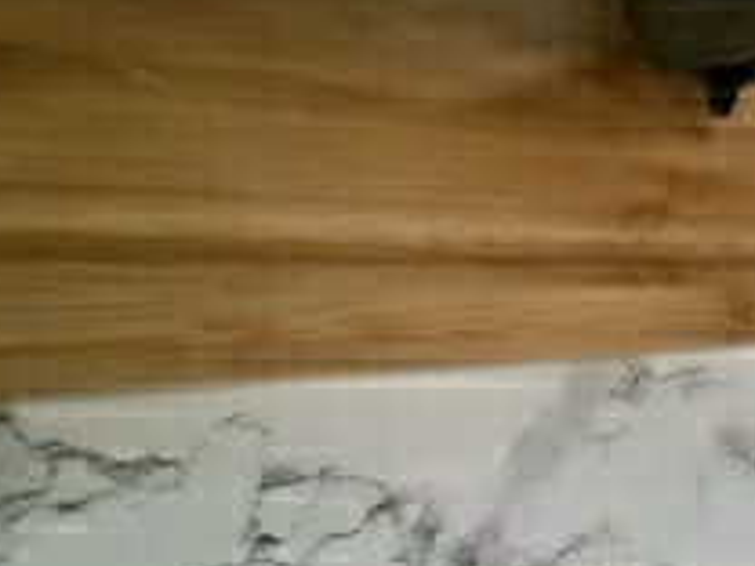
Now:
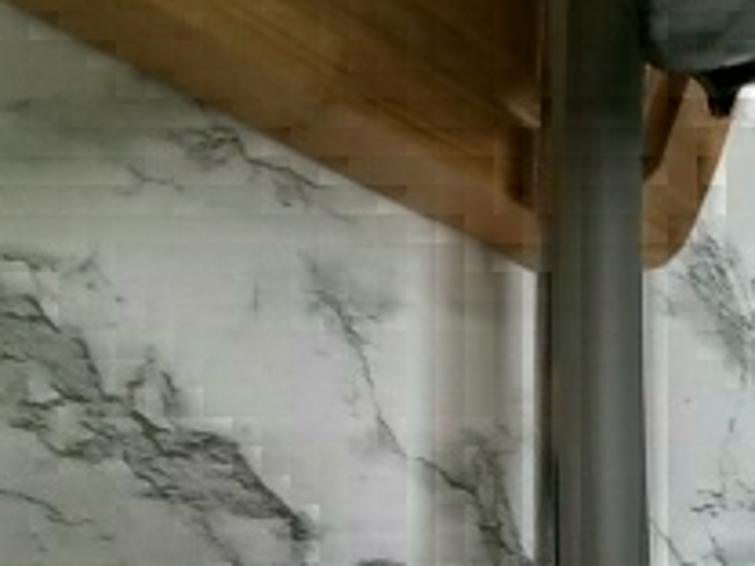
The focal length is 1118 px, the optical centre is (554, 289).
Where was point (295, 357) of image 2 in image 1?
[738, 511]
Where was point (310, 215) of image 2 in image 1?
[706, 396]
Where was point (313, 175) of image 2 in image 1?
[697, 362]
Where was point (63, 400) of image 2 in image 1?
out of view
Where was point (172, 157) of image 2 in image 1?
[617, 411]
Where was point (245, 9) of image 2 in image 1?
[667, 303]
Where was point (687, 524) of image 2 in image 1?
out of view
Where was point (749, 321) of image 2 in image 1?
out of view
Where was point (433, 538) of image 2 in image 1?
out of view
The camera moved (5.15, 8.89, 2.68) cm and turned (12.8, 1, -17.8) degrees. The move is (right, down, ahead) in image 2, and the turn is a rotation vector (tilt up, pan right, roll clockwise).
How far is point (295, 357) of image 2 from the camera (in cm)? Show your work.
Match in image 1: (738, 511)
Lens distortion: small
Corrected for the turn = (738, 511) rotated by (-12.8, -1, 17.8) degrees = (609, 830)
Parallax in y = 830 − 357 = 473 px
Pixels from centre = 830 − 289 = 541 px
Depth = (focal length × move down − pixels from centre × move ahead) / parallax = (1118 × 8.89 − 541 × 2.68) / 473 = (9939.02 − 1449.88) / 473 = 8489.14 / 473 = 17.9 cm
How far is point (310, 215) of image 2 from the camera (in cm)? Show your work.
Match in image 1: (706, 396)
Lens distortion: small
Corrected for the turn = (706, 396) rotated by (-12.8, -1, 17.8) degrees = (612, 695)
Parallax in y = 695 − 215 = 480 px
Pixels from centre = 695 − 289 = 406 px
Depth = (focal length × move down − pixels from centre × move ahead) / parallax = (1118 × 8.89 − 406 × 2.68) / 480 = (9939.02 − 1088.08) / 480 = 8850.94 / 480 = 18.4 cm
